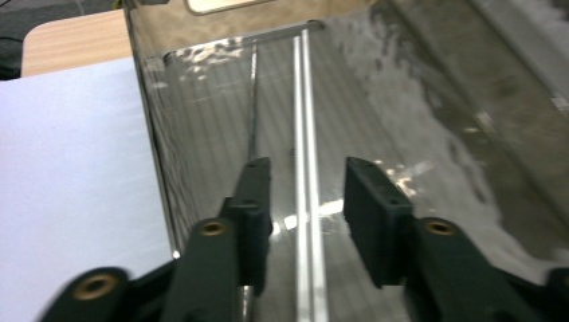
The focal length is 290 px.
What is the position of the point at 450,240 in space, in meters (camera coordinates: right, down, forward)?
(0.037, 0.018, 0.065)

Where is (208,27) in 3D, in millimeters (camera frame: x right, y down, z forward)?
(-64, -113, 245)

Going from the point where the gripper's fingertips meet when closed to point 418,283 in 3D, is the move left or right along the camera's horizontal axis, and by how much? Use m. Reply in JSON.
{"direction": "right", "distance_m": 0.021}

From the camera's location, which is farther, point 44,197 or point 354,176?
point 44,197

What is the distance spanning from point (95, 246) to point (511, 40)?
384 millimetres

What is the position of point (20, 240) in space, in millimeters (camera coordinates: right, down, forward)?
(-164, 49, 180)

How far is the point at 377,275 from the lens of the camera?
0.079m

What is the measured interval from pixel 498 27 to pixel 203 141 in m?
0.300

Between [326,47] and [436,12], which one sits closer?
[436,12]

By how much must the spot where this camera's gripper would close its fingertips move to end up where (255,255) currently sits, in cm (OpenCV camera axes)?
(-1.7, 1.8, -3.6)

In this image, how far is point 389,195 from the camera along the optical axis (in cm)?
8.0

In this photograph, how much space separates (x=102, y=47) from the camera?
0.906ft

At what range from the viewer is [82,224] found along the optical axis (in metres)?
0.186

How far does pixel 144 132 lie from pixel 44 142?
0.071m

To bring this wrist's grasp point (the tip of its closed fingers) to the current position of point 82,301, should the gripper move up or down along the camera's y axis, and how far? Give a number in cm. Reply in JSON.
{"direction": "down", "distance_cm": 1.8}

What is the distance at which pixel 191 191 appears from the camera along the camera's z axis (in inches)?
7.36

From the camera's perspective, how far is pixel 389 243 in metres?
0.075

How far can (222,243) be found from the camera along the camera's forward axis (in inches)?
2.55

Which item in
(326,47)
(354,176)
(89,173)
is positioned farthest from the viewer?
(326,47)

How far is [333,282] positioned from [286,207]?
0.054 m

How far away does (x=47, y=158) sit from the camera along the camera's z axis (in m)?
0.205

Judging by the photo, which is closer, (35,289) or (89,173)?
(35,289)

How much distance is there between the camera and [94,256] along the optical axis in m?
0.177

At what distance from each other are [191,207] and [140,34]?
113 millimetres

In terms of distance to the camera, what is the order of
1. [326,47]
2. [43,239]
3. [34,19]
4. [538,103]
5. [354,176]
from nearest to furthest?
1. [354,176]
2. [538,103]
3. [43,239]
4. [326,47]
5. [34,19]

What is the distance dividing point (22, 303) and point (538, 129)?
304mm

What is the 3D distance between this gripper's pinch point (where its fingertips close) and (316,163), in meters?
0.091
